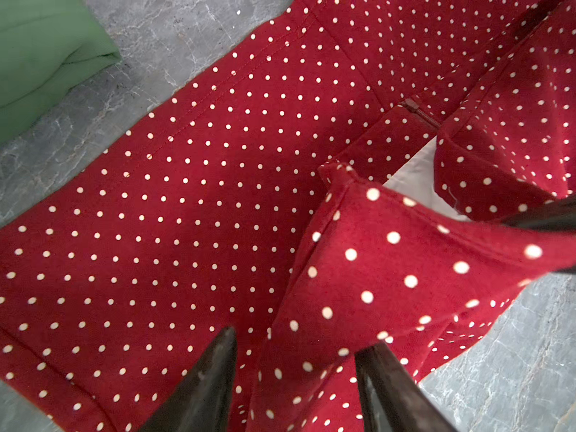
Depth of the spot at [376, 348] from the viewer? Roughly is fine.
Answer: approx. 7 centimetres
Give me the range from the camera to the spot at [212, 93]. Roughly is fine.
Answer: approx. 16 centimetres
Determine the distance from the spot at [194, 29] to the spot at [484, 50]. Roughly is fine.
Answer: approx. 23 centimetres
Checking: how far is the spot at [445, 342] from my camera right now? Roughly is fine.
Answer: approx. 16 centimetres
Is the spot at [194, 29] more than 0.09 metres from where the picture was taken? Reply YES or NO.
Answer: YES
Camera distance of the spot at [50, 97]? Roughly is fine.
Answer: approx. 15 centimetres
